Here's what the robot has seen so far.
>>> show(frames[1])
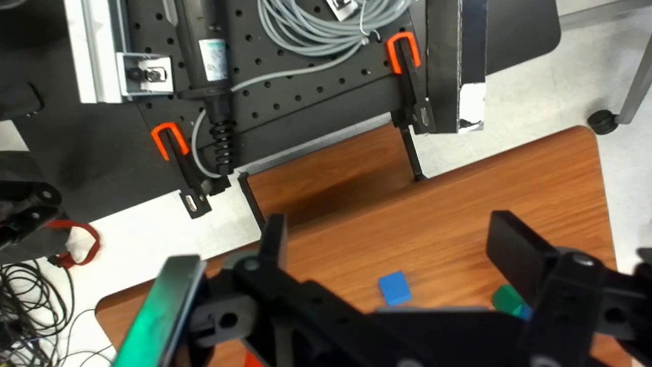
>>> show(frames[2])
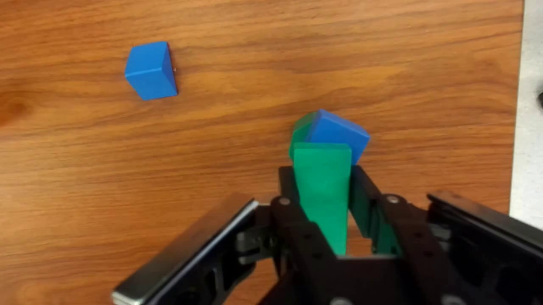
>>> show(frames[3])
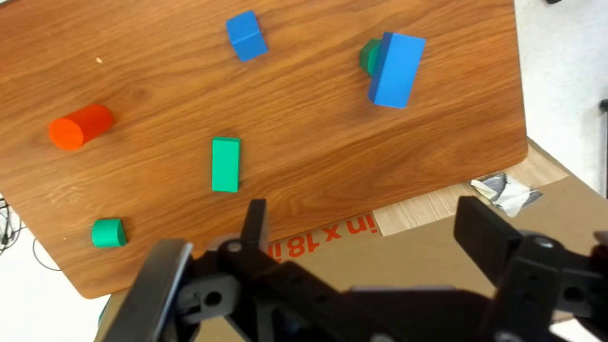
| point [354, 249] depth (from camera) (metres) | 0.391 |
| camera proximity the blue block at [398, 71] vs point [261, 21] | blue block at [398, 71] |
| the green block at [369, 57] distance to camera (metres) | 0.320 |
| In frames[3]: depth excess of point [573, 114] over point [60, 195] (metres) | 0.819 |
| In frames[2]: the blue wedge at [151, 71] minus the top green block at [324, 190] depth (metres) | 0.062 |
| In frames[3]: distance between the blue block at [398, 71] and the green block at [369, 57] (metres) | 0.042 |
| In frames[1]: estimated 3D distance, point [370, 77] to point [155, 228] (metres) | 1.112 |
